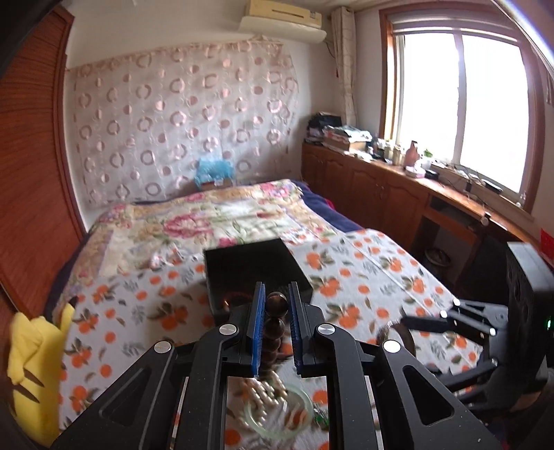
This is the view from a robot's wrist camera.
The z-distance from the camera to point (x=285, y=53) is 156.7 centimetres.
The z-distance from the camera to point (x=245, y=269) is 34.8 centimetres.
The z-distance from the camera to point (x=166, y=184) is 182.7 centimetres.
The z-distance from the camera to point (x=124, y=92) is 119.1 centimetres.
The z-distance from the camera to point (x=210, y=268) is 32.3 centimetres.
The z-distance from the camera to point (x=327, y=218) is 115.9 centimetres.
